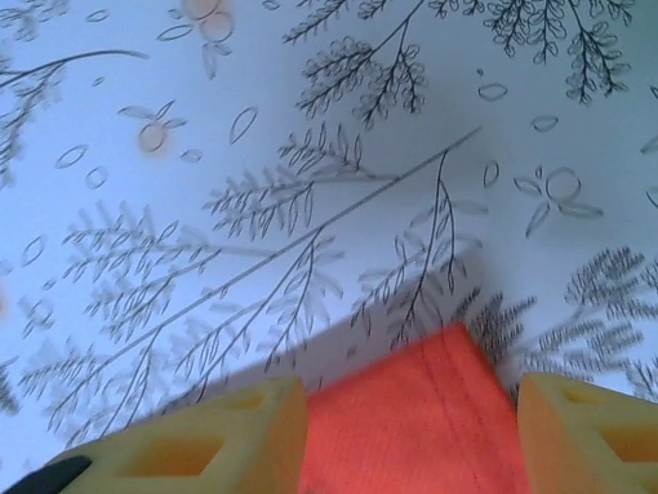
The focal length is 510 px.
1. Is the orange fabric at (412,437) less than 3 cm from where the fingers end? (yes/no)
No.
